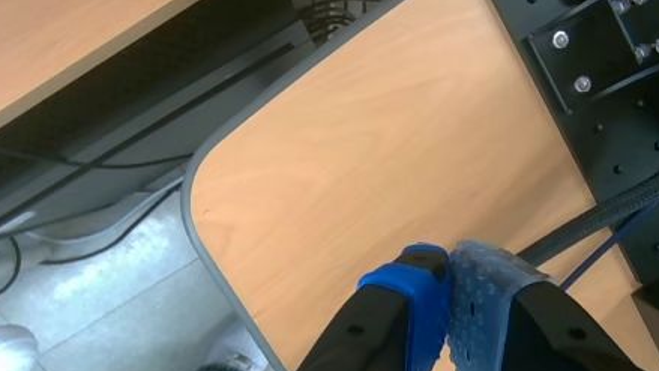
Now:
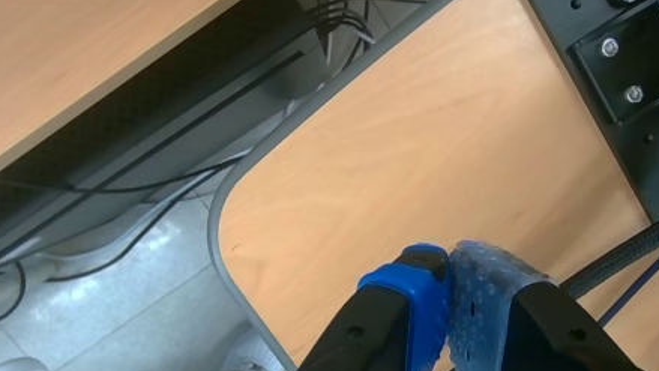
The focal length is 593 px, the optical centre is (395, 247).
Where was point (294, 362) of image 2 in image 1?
[258, 324]
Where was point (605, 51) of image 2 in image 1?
[556, 43]
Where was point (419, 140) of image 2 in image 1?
[382, 119]
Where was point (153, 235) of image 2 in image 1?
[149, 223]
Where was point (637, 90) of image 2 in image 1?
[585, 81]
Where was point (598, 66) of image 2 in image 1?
[550, 57]
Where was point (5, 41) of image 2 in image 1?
[3, 9]
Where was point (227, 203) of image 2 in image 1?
[200, 169]
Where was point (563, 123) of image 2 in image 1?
[518, 110]
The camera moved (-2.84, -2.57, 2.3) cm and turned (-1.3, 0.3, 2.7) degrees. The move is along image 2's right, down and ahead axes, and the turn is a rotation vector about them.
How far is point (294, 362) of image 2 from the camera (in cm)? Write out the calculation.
Match in image 1: (258, 324)
Lens distortion: small
Corrected for the turn = (258, 324) rotated by (1.3, -0.3, -2.7) degrees = (259, 317)
Disparity in y = 317 - 362 = -45 px
Pixels from centre = 317 - 247 = 70 px
Depth = (focal length * move down - pixels from centre * move ahead) / disparity = (593 * (-2.57) - 70 * 2.3) / (-45) = (-1524.01 - 161) / (-45) = -1685.01 / (-45) = 37.4 cm
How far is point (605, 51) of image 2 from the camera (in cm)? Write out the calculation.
Match in image 1: (556, 43)
Lens distortion: small
Corrected for the turn = (556, 43) rotated by (1.3, -0.3, -2.7) degrees = (544, 21)
Disparity in x = 544 - 605 = -61 px
Pixels from centre = 544 - 395 = 149 px
Depth = (focal length * move right - pixels from centre * move ahead) / disparity = (593 * (-2.84) - 149 * 2.3) / (-61) = (-1684.12 - 342.7) / (-61) = -2026.82 / (-61) = 33.2 cm
